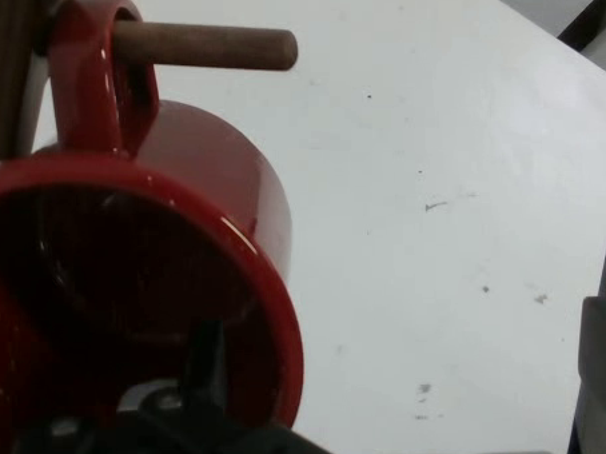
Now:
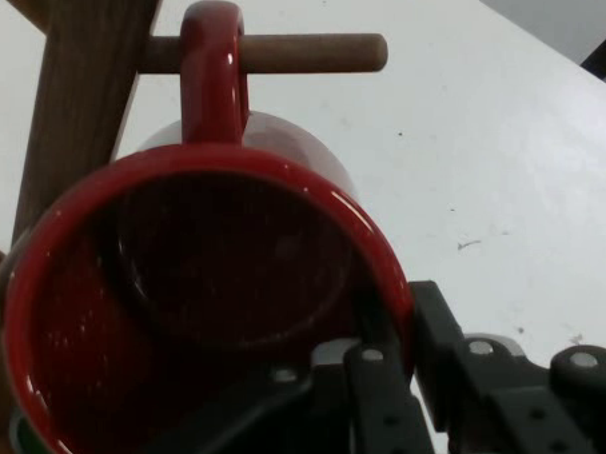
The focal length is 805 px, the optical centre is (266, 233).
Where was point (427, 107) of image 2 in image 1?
[397, 71]
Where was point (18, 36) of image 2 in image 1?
out of view
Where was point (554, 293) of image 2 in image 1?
[519, 254]
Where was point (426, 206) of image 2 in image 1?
[394, 168]
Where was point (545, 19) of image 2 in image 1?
out of view
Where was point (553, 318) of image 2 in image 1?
[517, 279]
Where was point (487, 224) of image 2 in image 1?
[454, 187]
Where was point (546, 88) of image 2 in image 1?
[517, 55]
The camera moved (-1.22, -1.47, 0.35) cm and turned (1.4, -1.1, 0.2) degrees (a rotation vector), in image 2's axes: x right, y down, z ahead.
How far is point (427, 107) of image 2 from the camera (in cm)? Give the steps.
Match in image 1: (397, 71)
Lens distortion: small
Corrected for the turn = (397, 71) rotated by (-1.4, 1.1, -0.2) degrees = (412, 90)
Disparity in y = 90 − 107 = -17 px
Pixels from centre = 90 − 233 = -143 px
Depth = (focal length × move down − pixels from centre × move ahead) ÷ disparity = (805 × (-1.47) − (-143) × 0.35) ÷ (-17) = (-1183.35 − (-50.05)) ÷ (-17) = -1133.3 ÷ (-17) = 66.7 cm
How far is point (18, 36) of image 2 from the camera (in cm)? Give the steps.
Match in image 1: out of view, so can't triangulate
Estimated depth ≈ 54.3 cm
